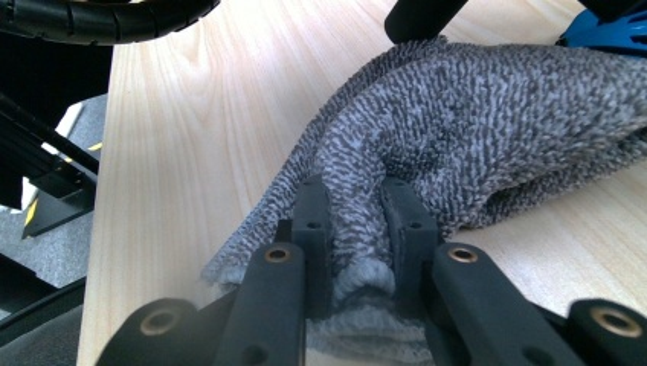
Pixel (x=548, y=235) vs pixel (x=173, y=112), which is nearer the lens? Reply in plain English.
It looks like pixel (x=548, y=235) is nearer.
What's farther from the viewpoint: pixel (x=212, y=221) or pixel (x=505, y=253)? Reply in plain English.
Pixel (x=212, y=221).
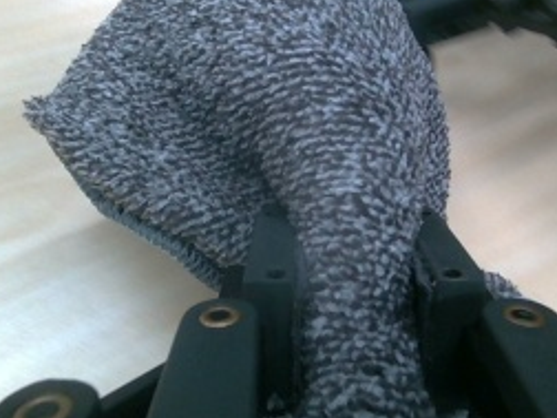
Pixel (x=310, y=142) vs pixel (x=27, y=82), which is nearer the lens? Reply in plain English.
It looks like pixel (x=310, y=142) is nearer.
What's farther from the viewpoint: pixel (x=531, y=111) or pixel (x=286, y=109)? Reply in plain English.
Pixel (x=531, y=111).
